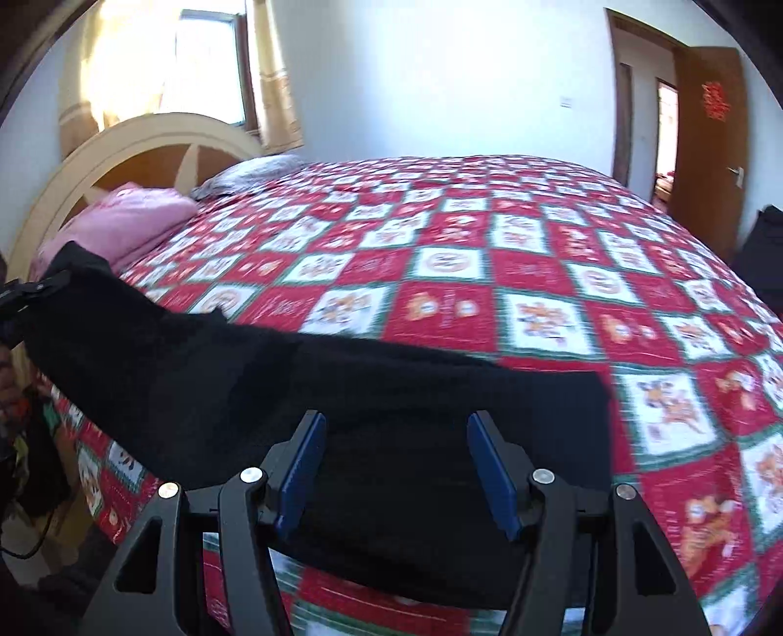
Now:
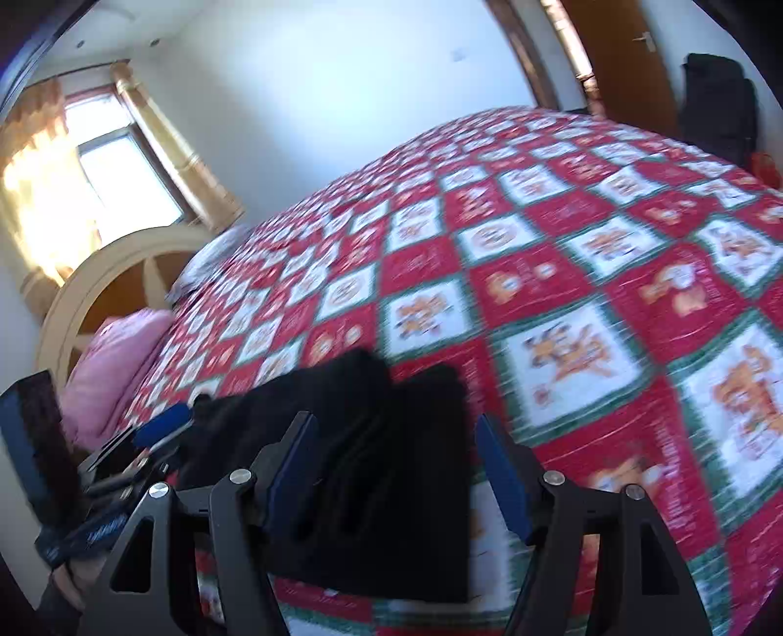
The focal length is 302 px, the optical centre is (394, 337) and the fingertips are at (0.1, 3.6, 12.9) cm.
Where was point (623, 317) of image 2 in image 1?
[705, 394]
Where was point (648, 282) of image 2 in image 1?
[721, 376]
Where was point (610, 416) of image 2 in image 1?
[699, 461]
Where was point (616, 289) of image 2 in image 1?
[701, 372]
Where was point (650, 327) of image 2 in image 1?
[724, 408]
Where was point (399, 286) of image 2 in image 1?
[516, 284]
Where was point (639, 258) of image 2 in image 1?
[716, 356]
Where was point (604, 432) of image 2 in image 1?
[695, 472]
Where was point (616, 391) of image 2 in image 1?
[702, 445]
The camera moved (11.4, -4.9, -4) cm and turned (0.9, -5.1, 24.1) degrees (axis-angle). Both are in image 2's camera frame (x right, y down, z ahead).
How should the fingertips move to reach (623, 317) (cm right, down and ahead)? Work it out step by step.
Match in image 1: (705, 394)
Lens distortion: too large to triangulate
Estimated depth ~ 15.8 cm
Right of the camera ~ 15.2 cm
Down from the camera ~ -1.3 cm
From the fingertips = (right, down, depth) - fingertips = (15.2, -1.3, 15.8) - (0.1, 3.6, 12.9) = (15.1, -4.9, 2.9) cm
Between the fingers? no
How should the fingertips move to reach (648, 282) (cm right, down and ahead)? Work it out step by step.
Match in image 1: (721, 376)
Lens distortion: too large to triangulate
Estimated depth ~ 15.9 cm
Right of the camera ~ 18.5 cm
Down from the camera ~ -4.0 cm
From the fingertips = (right, down, depth) - fingertips = (18.5, -4.0, 15.9) - (0.1, 3.6, 12.9) = (18.4, -7.6, 3.0) cm
Between the fingers? no
